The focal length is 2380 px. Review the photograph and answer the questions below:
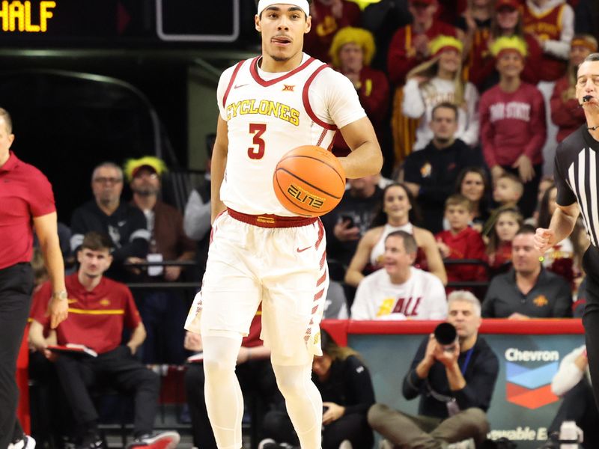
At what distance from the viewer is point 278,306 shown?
11.2m

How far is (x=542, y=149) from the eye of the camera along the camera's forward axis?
2209 centimetres

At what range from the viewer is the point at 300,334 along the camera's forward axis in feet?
36.8

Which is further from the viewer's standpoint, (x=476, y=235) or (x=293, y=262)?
(x=476, y=235)

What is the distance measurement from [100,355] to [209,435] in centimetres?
135

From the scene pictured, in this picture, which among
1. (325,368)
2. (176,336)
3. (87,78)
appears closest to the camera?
(325,368)

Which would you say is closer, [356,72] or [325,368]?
[325,368]

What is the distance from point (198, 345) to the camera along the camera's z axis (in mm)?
16459

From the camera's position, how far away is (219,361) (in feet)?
35.5

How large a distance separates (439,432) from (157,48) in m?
5.73

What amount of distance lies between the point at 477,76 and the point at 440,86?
81 centimetres

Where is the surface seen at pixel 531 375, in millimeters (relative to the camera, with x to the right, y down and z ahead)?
(1602, 1040, 16382)

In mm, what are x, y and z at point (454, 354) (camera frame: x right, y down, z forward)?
(1008, 843, 15432)

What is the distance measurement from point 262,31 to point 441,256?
840 centimetres

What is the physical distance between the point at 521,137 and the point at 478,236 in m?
2.39

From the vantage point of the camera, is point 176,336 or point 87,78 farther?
point 87,78

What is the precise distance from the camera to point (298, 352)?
11.3m

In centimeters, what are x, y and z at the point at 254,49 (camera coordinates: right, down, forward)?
(-39, -152, 2073)

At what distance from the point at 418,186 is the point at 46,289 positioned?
4972 millimetres

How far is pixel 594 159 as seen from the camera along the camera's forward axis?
36.6ft

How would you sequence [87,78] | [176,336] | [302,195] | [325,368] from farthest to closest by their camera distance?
[87,78], [176,336], [325,368], [302,195]

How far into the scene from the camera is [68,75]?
26.7 m

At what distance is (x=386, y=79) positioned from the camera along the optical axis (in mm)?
23028
